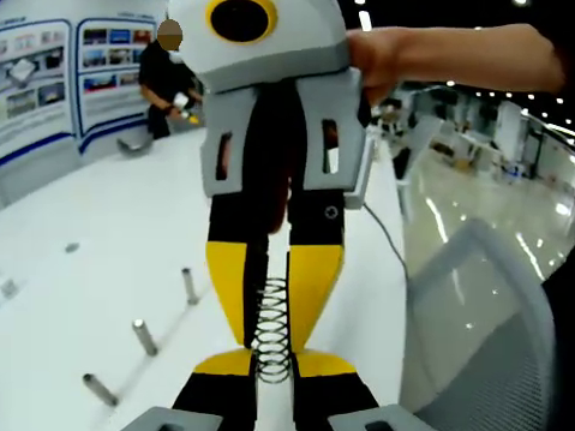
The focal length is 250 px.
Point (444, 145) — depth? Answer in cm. Roughly 485.2 cm from the viewpoint.
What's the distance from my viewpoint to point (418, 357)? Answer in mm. It's roughly 273 mm from the lens.
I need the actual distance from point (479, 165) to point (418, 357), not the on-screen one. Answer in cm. It comes to 591.2 cm.
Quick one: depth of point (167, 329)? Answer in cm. Roughly 26.5 cm from the viewpoint.
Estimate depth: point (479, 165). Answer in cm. It's about 436.0 cm away.
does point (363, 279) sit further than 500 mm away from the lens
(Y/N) N
